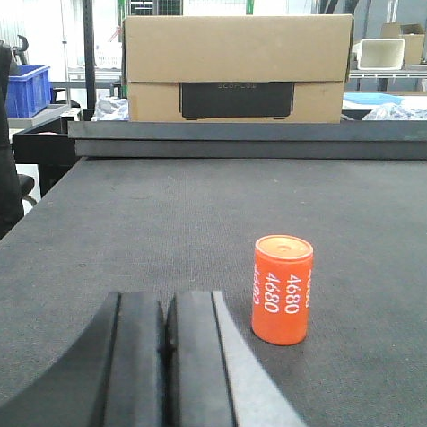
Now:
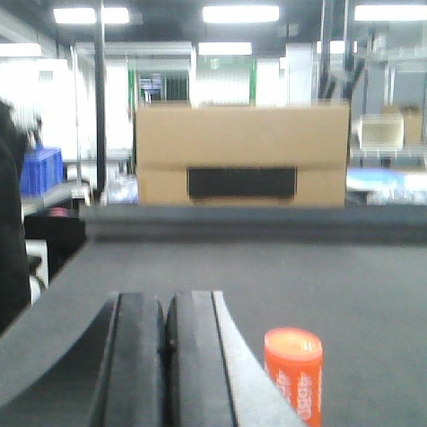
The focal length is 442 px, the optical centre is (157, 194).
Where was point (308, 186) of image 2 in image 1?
[304, 101]
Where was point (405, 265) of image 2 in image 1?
[396, 179]
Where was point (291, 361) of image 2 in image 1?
[281, 260]
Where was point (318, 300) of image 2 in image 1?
[309, 212]
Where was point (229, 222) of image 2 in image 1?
[222, 140]
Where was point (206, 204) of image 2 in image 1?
[199, 120]
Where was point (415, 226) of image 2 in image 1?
[410, 142]
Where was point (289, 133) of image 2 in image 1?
[287, 44]
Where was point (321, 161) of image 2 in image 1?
[319, 74]
